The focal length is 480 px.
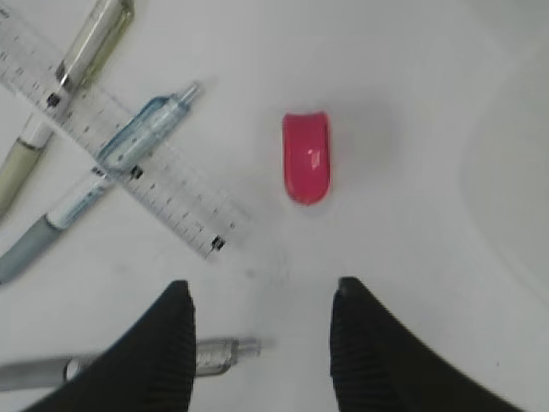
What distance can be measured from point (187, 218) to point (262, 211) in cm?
3.6

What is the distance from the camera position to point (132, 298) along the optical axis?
0.803 ft

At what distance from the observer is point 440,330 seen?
238 millimetres

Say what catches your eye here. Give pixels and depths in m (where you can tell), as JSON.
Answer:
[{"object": "clear ruler", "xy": [106, 125]}, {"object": "pink pencil sharpener", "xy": [306, 157], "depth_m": 0.196}]

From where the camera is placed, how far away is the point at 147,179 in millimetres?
227

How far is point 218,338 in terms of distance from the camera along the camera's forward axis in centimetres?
24.4

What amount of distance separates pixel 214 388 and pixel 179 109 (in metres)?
0.140

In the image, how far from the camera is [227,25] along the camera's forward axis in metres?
0.225

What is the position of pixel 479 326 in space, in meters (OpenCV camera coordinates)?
(0.097, 0.057, 0.237)

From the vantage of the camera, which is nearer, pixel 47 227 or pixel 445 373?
pixel 445 373

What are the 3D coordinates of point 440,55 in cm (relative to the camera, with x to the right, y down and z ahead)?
(7.6, -6.9, 22.2)

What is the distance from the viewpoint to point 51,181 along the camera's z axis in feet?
0.783

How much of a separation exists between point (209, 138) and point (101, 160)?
2.04 inches

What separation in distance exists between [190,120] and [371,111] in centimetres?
8.6

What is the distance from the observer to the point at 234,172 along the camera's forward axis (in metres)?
0.234

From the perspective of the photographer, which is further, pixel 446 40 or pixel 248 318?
pixel 248 318

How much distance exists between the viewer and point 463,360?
0.240 m

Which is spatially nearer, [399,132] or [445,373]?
[445,373]
